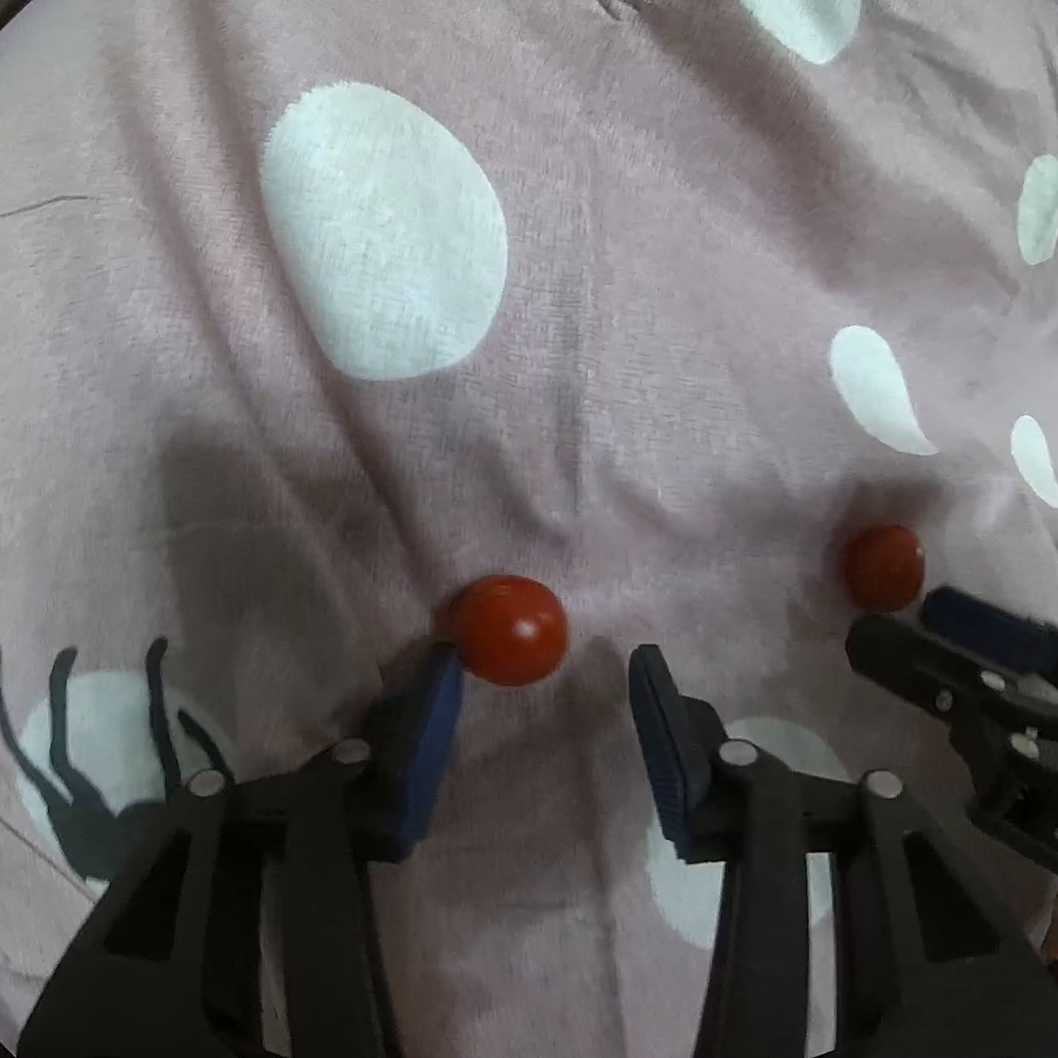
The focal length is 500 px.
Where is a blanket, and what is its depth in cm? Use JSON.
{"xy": [634, 286], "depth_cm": 11.9}
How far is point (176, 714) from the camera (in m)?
0.079
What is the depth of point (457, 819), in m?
0.105
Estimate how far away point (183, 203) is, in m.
0.067
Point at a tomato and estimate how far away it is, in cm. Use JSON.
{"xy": [513, 629], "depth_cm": 10.8}
